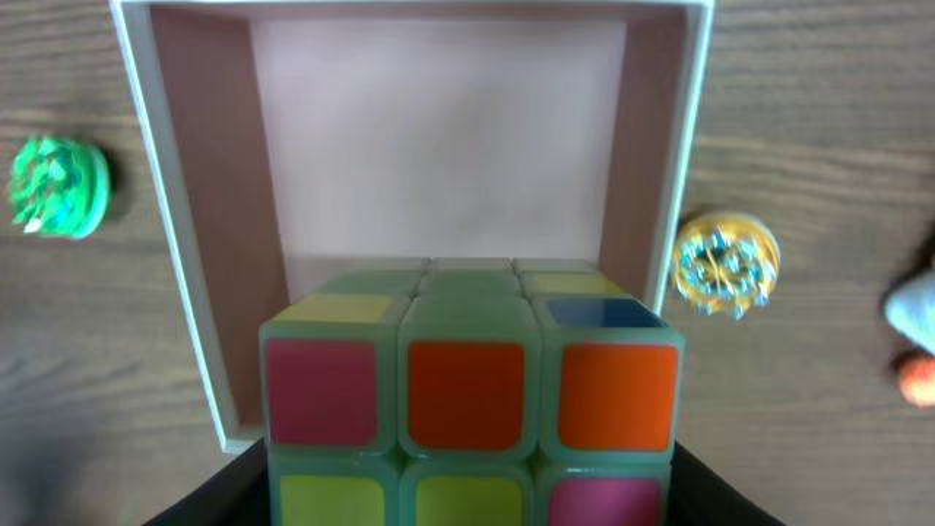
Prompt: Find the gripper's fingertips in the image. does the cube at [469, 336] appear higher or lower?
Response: Higher.

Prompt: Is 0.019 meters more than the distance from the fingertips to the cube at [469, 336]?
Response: No.

